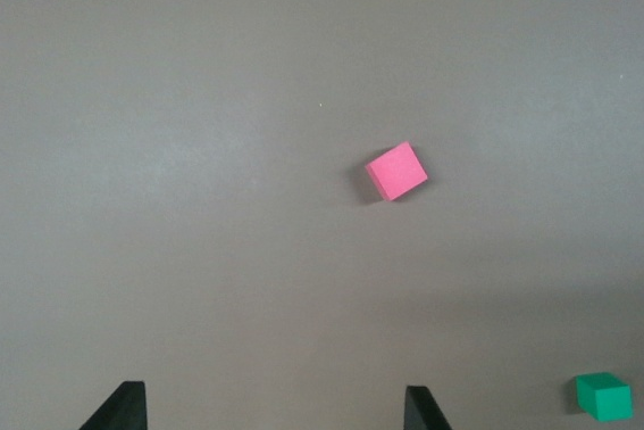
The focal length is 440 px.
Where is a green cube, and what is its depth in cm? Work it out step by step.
Location: (603, 395)
Edges: (601, 373), (607, 419)
Apparent span = √((607 − 601)² + (419 − 373)²) = 46 px
Real span ≈ 6.7 cm
Depth = focal length × real span ÷ apparent span = 440 × 6.7 ÷ 46 = 64.1 cm
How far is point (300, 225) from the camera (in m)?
0.674
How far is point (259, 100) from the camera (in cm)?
65.4
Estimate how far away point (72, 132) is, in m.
0.670
